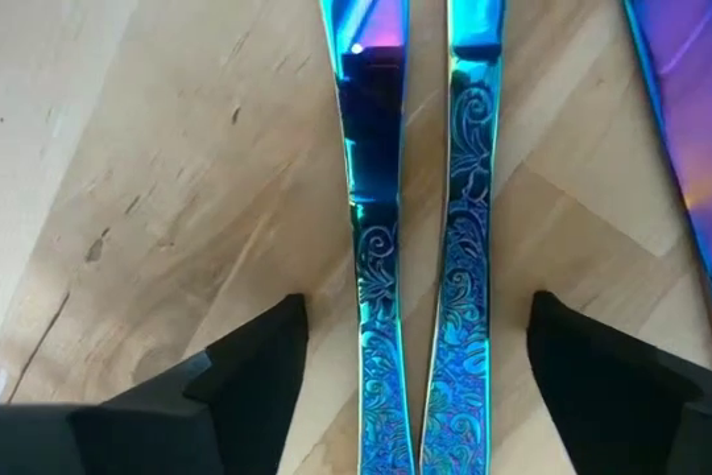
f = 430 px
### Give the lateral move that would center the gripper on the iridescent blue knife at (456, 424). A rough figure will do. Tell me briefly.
About 1 cm right.

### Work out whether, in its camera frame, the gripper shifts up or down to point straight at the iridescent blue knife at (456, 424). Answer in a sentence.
Head down to aim at the iridescent blue knife at (456, 424).

